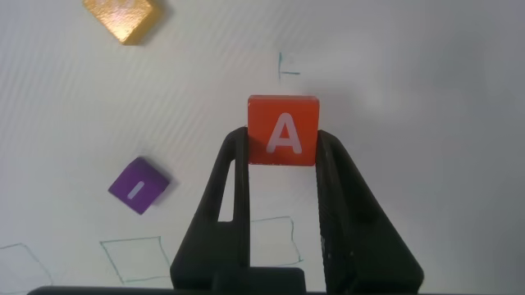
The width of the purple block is 2.9 centimeters.
